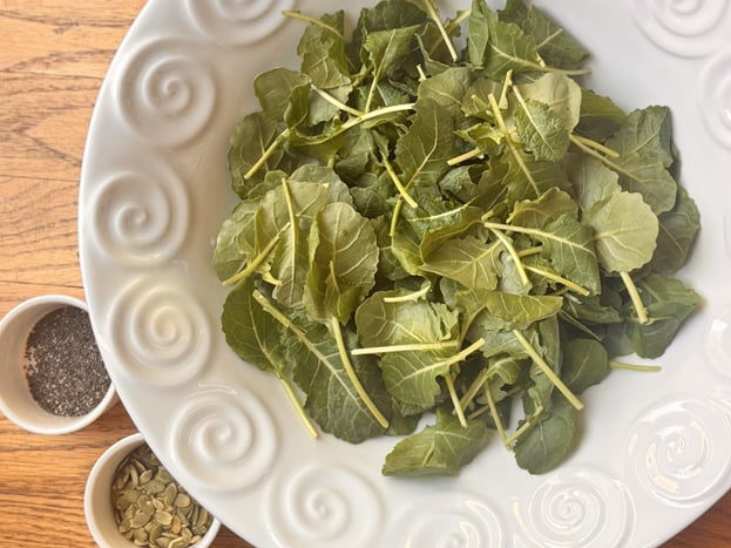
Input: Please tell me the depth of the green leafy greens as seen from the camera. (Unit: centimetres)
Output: Judging by eye, the green leafy greens are 74.9 centimetres from the camera.
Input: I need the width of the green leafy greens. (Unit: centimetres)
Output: Side to side, the width of the green leafy greens is about 25.5 centimetres.
